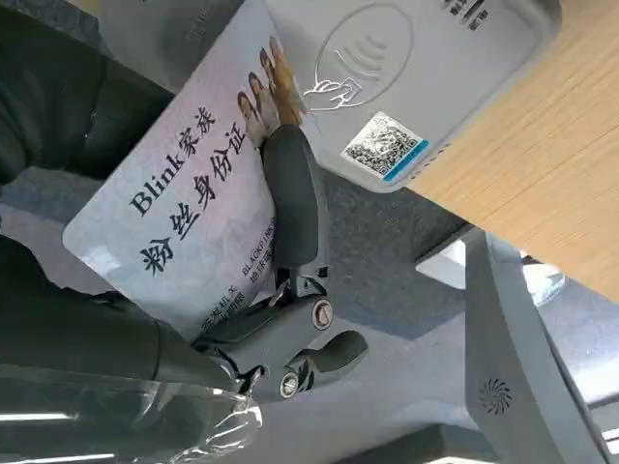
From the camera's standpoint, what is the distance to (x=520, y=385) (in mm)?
1103

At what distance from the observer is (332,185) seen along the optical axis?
1.25 metres

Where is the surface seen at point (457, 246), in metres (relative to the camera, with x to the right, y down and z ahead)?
(0.499, 0.051, 1.432)

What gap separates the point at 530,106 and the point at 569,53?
0.080ft

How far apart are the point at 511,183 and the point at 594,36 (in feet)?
0.25

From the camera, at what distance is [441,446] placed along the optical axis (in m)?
2.96

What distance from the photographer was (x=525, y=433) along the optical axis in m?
1.05

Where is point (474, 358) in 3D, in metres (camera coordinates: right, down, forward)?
(0.483, 0.372, 1.245)

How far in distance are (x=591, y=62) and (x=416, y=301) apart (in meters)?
1.66

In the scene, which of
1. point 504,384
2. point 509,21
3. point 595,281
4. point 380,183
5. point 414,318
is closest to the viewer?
point 509,21

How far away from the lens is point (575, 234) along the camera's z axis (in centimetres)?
25.5

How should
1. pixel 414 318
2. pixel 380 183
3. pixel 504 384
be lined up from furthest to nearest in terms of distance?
pixel 414 318
pixel 504 384
pixel 380 183

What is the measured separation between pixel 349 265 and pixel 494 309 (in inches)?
19.92

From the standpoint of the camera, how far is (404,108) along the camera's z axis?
0.491ft

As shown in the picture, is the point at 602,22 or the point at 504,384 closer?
the point at 602,22

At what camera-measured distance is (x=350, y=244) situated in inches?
57.31

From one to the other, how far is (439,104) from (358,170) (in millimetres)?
38

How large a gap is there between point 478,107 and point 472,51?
0.81 inches

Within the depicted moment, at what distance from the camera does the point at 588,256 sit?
0.27 meters

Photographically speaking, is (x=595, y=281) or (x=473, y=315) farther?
(x=473, y=315)

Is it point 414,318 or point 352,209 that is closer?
point 352,209

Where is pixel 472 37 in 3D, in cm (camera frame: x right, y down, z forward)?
(5.1, -6.1, 13.2)

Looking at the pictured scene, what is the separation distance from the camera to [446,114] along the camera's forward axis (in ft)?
0.49
